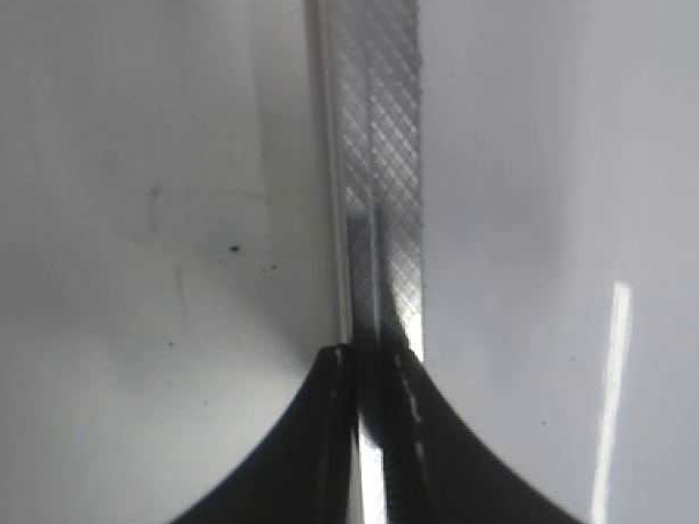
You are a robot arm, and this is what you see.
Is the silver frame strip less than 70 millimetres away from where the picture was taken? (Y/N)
N

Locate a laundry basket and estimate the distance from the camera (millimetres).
This photo doesn't show any laundry basket.

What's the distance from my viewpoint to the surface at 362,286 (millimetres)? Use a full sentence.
From the lens, the surface at 362,286 is about 111 millimetres away.

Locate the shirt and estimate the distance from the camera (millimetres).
I'd need a view that shows the shirt, and this one doesn't.

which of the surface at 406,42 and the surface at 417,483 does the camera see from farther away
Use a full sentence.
Checking the surface at 406,42 against the surface at 417,483, the farther from the camera turns out to be the surface at 406,42.

